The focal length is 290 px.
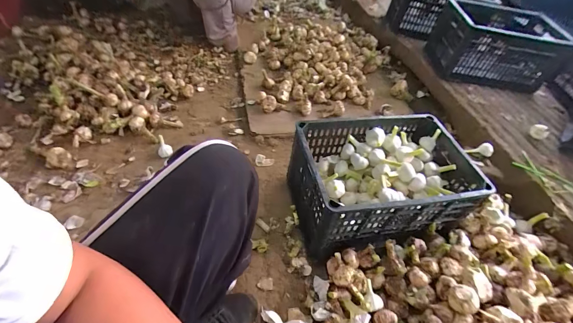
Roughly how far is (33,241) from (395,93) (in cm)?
131.0

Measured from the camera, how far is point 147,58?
1.408 meters

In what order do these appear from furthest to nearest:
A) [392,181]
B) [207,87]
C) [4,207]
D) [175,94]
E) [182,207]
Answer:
[207,87] → [175,94] → [392,181] → [182,207] → [4,207]

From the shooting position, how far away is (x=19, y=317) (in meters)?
0.224

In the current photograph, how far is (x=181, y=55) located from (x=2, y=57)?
78.0cm

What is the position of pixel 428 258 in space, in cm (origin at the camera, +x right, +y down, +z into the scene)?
(36.4, 24.9, 74.2)

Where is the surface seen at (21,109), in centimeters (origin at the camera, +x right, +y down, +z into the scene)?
(-101.5, -20.1, 111.0)

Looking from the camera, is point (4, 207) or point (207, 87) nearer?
point (4, 207)

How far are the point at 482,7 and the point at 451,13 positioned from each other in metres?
0.113

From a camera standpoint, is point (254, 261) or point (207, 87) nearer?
point (254, 261)

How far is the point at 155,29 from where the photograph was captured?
162.3cm

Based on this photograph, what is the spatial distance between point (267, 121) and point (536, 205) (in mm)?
915

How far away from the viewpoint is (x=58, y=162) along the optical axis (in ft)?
2.982

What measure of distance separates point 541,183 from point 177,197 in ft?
3.474

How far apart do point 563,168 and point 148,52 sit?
72.02 inches

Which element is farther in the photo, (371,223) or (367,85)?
(367,85)

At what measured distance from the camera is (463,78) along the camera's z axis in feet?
4.074

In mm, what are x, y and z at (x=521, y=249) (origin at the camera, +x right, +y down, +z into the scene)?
(597, 224, 736)

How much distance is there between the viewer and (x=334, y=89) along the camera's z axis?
123.6 cm

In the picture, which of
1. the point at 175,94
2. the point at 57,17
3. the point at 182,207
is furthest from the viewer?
the point at 57,17

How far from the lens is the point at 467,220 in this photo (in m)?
0.813

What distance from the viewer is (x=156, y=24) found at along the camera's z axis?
1.626m

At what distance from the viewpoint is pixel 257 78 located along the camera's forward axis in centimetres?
125.4
